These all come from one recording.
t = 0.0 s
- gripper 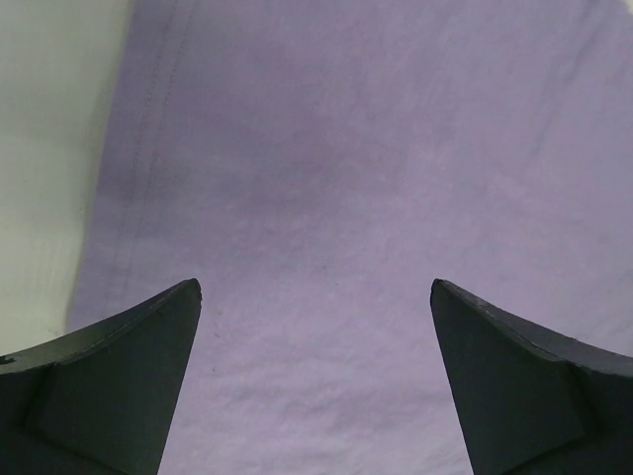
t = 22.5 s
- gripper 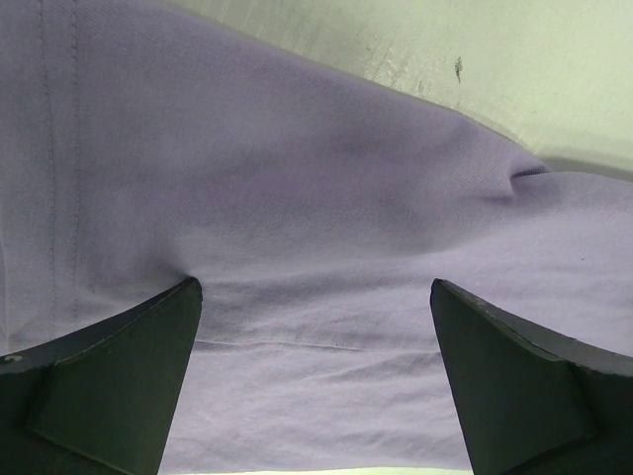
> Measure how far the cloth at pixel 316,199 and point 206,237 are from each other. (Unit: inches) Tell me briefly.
That's roughly 1.6 in.
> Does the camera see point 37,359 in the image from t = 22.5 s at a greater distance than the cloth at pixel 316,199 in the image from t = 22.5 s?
No.
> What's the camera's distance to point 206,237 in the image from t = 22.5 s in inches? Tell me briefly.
Somewhere near 5.3 in.
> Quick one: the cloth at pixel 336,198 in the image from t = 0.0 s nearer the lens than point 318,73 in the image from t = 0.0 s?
No.
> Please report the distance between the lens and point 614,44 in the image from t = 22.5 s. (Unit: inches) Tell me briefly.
Approximately 5.1 in.
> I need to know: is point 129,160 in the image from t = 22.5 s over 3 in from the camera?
Yes.
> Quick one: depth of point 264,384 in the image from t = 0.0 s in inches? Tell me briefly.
Its depth is about 8.9 in.
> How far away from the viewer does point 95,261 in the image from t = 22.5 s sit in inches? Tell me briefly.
About 5.3 in.
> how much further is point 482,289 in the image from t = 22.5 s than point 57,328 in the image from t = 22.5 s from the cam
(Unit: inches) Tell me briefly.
It's 1.4 in farther away.
